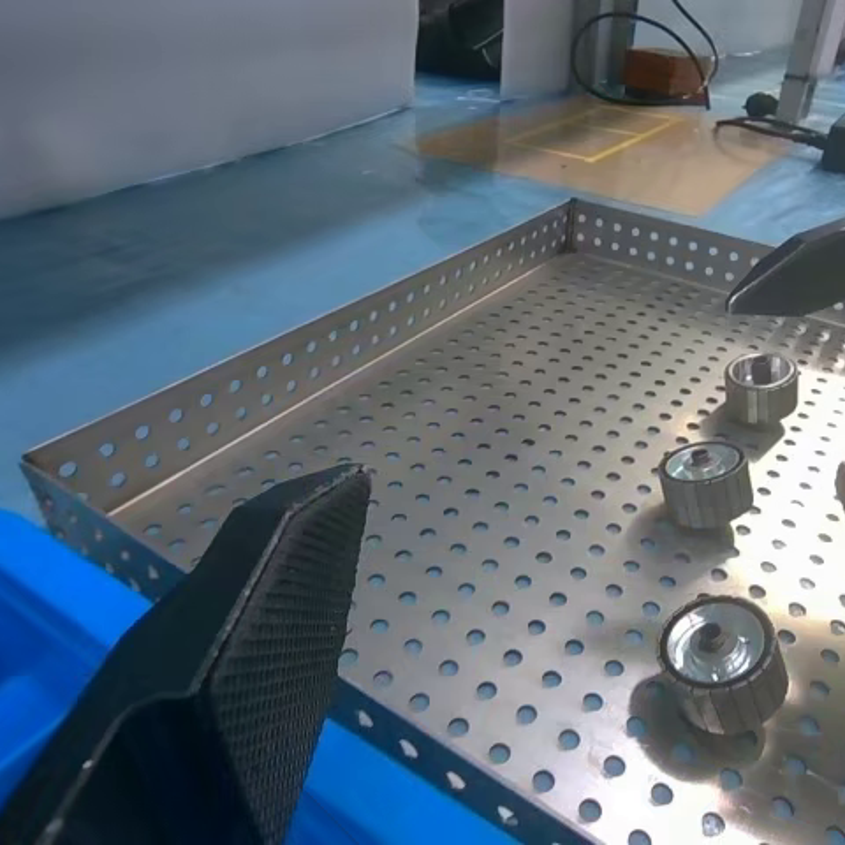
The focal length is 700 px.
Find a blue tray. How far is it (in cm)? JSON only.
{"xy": [44, 611], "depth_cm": 16.5}
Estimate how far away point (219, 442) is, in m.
0.31
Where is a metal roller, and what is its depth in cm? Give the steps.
Pixel: (722, 659)
Edges: (698, 598), (750, 729)
Apparent size = sqrt((750 - 698)^2 + (729 - 598)^2) = 141 px
Actual size: about 3.9 cm
Distance = focal length * actual size / apparent size = 700 * 3.9 / 141 = 19.4 cm
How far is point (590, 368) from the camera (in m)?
0.38
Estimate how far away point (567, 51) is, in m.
1.05
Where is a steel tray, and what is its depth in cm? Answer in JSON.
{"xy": [514, 388], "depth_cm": 36.3}
